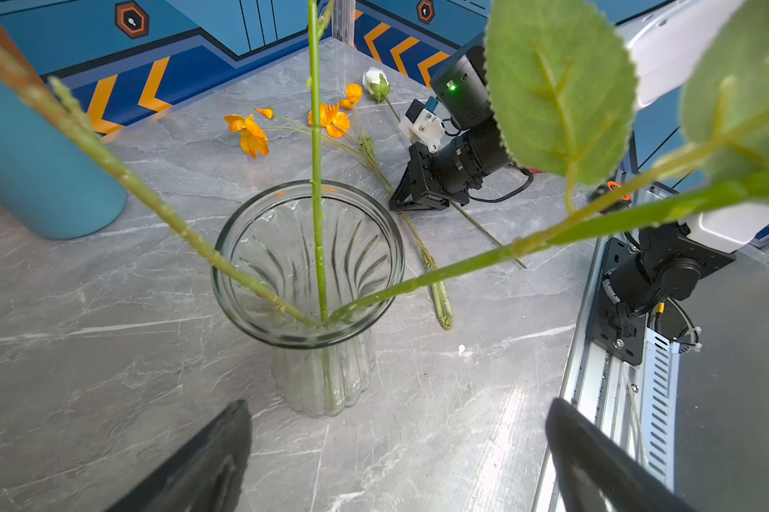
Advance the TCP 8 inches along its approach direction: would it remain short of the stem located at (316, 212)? Nope
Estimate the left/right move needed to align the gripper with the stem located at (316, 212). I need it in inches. 1.9 inches left, approximately.
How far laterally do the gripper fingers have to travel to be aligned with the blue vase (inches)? Should be 14.0 inches left.
